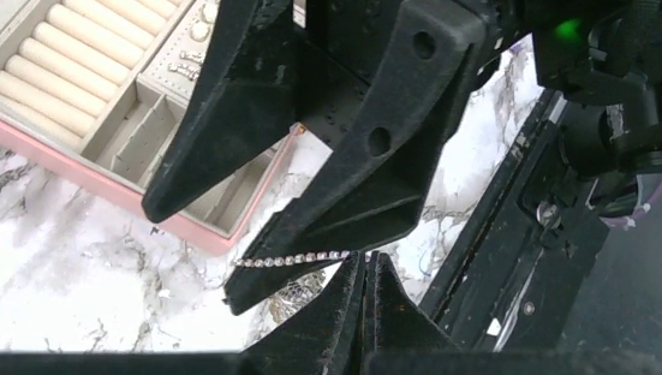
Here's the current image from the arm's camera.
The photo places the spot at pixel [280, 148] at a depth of 35.4 cm.
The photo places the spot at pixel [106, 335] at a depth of 37.6 cm.
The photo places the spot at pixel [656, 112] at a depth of 39.9 cm.
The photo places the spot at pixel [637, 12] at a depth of 21.5 cm.
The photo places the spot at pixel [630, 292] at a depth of 52.8 cm.
